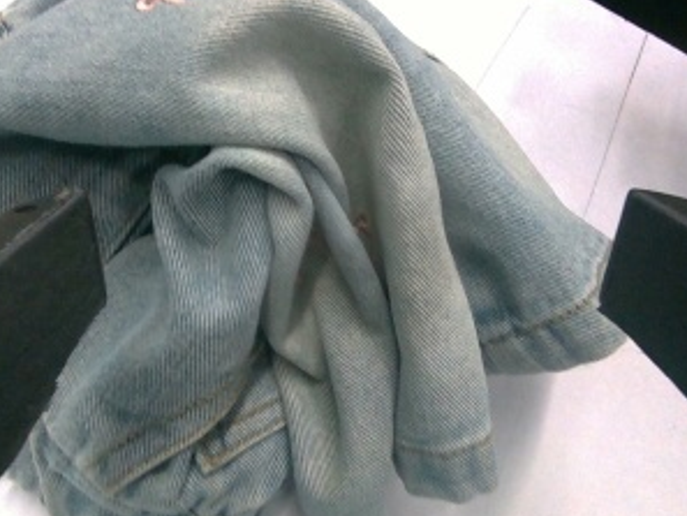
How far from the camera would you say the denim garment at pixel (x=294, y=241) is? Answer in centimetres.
about 11.4 cm
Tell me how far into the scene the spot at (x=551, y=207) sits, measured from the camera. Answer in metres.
about 0.171 m
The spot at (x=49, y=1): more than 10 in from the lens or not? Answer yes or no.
no
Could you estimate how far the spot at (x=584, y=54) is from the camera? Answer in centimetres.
about 37.4 cm
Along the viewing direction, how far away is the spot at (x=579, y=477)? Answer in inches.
about 8.6 in
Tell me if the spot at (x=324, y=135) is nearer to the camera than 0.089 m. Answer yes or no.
no
